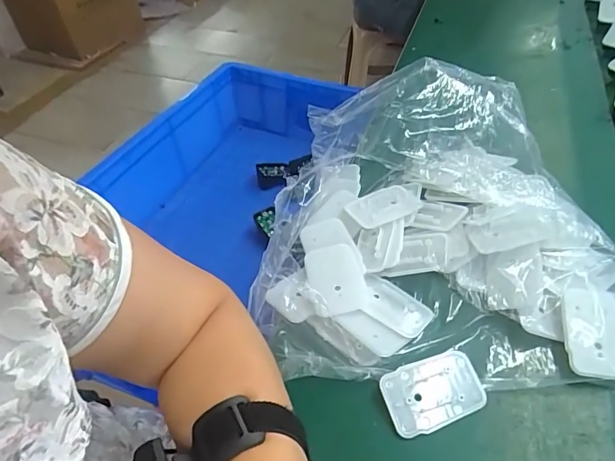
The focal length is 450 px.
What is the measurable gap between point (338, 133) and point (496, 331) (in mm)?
263

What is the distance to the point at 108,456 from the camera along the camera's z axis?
36.5 cm

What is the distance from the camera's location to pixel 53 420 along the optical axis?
0.649 feet

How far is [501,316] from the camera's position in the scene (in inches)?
13.35

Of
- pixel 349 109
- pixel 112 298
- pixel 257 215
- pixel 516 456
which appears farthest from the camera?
pixel 257 215

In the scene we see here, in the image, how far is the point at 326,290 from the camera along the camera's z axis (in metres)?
0.357

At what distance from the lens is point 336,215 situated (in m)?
0.423

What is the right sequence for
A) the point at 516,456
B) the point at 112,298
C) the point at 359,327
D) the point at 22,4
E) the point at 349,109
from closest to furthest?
the point at 112,298 → the point at 516,456 → the point at 359,327 → the point at 349,109 → the point at 22,4

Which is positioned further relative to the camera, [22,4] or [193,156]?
[22,4]

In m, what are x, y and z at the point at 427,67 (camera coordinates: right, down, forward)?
(0.119, -0.160, 0.430)

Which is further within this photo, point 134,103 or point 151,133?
point 134,103

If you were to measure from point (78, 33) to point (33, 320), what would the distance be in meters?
1.973

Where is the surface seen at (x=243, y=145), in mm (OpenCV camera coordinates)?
(-120, -162, 866)

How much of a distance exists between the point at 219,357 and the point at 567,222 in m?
0.302

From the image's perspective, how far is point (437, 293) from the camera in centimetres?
37.2

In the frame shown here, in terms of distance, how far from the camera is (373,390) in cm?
31.9

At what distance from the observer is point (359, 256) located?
1.266 ft

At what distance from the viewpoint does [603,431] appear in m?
0.282

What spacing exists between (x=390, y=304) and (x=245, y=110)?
67.8 centimetres

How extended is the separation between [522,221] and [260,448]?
0.277m

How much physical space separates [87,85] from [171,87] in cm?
33.1

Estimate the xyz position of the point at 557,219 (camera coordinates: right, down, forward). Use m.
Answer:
(0.214, -0.010, 0.366)

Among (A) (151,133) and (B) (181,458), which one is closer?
(B) (181,458)
